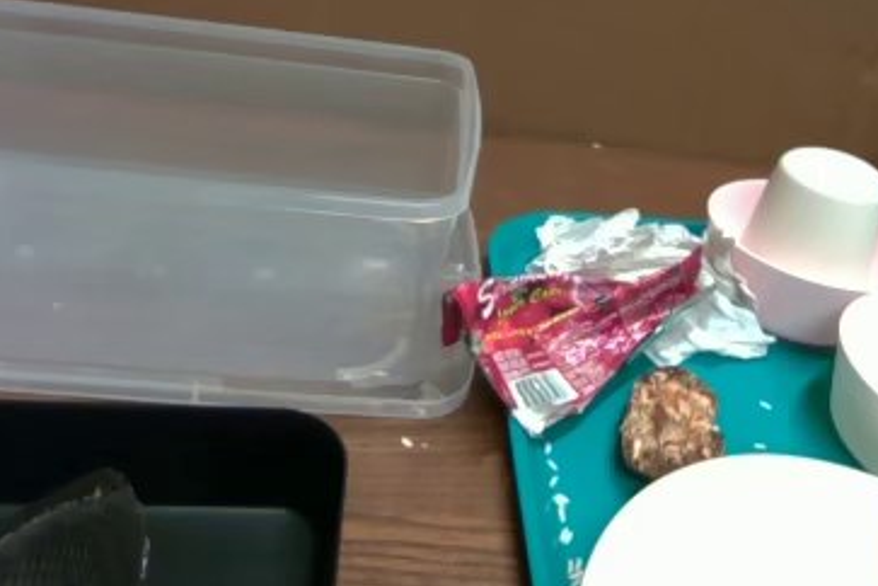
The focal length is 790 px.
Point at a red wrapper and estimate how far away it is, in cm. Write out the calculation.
Pixel: (557, 328)
Opposite edges: (570, 275), (587, 402)
Size in pixels = √((587 - 570)² + (402 - 275)²) = 128 px
Actual size ≈ 6.0 cm
Distance = focal length × actual size / size in pixels = 790 × 6.0 / 128 = 37.0 cm
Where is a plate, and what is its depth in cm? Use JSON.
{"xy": [736, 582], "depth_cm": 28.2}
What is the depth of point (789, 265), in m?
0.402
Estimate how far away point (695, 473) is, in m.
0.300
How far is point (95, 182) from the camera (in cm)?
28.1
